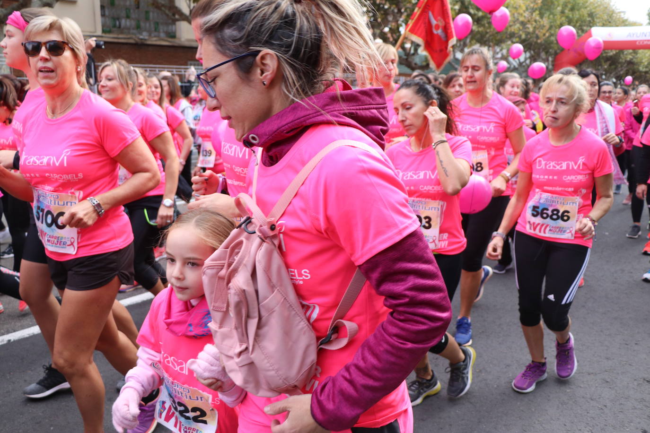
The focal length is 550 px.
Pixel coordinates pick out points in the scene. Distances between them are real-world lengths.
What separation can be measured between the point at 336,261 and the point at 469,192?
2926mm

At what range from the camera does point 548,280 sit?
3.58 meters

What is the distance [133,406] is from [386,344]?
1.17 meters

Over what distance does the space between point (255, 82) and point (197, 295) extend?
3.34 feet

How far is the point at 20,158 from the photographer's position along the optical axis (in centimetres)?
295

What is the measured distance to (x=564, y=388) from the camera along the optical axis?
3.80m

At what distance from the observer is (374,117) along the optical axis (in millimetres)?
1393

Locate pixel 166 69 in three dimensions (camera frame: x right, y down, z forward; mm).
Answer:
(-6788, -6303, 23672)

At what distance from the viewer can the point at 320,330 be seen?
1405 mm

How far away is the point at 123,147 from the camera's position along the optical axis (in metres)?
2.89

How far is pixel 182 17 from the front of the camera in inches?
915

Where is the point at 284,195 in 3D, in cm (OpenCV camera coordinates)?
(-10, -5, 131)

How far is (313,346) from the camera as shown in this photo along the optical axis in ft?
4.50

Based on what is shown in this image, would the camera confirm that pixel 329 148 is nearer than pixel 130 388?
Yes

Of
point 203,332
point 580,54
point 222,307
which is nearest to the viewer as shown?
point 222,307

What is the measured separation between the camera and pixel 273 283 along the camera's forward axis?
1326 millimetres

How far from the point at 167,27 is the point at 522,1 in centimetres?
1917

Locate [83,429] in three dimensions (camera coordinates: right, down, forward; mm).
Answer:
(-1448, 1281, 3318)

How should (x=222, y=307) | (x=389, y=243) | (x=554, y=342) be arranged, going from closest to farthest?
(x=389, y=243)
(x=222, y=307)
(x=554, y=342)

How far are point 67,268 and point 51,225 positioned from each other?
0.76ft

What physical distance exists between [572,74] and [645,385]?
2.20 meters

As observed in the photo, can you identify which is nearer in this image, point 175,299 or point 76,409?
point 175,299

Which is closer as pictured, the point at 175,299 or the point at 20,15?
the point at 175,299
